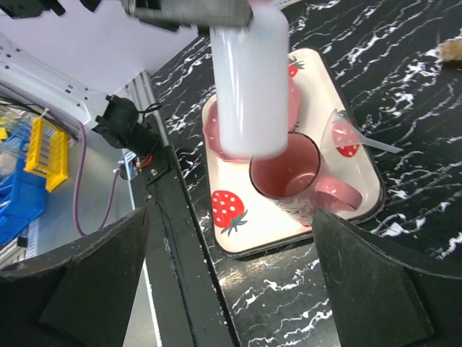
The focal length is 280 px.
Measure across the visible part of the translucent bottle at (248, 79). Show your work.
Real size ~ 6.0 cm
Endpoints: (215, 79), (287, 79)
Apparent size = 287 - 215 = 72 px
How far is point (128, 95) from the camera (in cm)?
81.9
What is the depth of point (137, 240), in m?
0.13
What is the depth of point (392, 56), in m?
0.45
